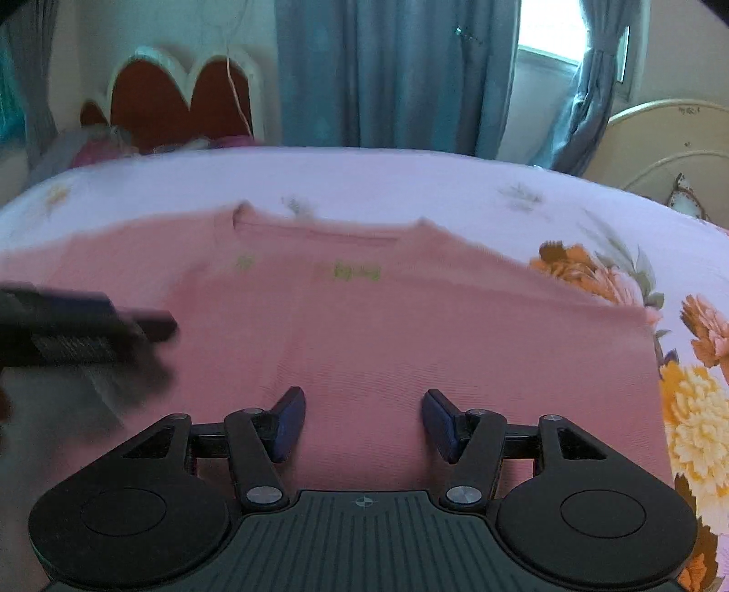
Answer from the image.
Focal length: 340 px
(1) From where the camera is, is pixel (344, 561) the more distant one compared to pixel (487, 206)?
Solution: nope
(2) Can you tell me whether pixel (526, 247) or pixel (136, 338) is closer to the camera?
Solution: pixel (136, 338)
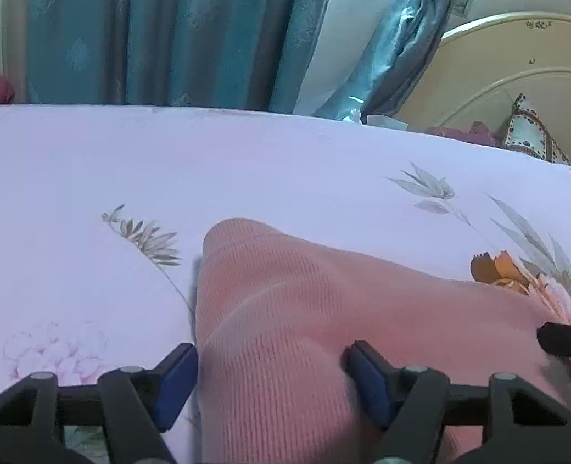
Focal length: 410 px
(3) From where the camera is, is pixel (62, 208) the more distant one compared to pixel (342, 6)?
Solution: nope
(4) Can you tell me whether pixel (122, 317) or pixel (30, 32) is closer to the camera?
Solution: pixel (122, 317)
